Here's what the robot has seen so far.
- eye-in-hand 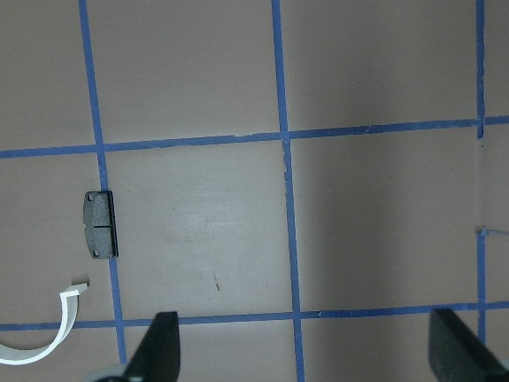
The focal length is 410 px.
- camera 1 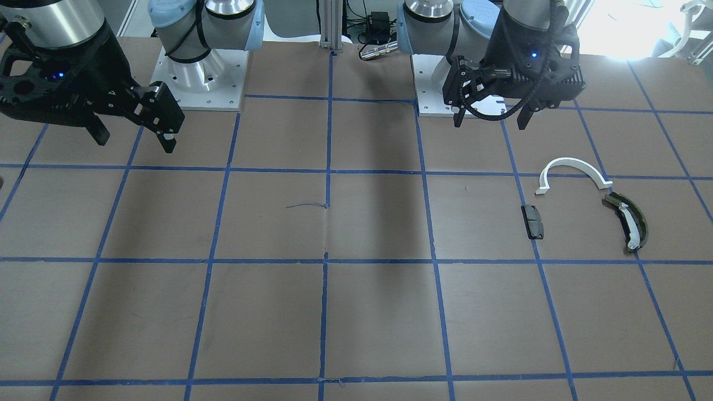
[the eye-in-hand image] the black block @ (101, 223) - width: 0.04 m.
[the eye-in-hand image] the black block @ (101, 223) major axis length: 0.09 m.
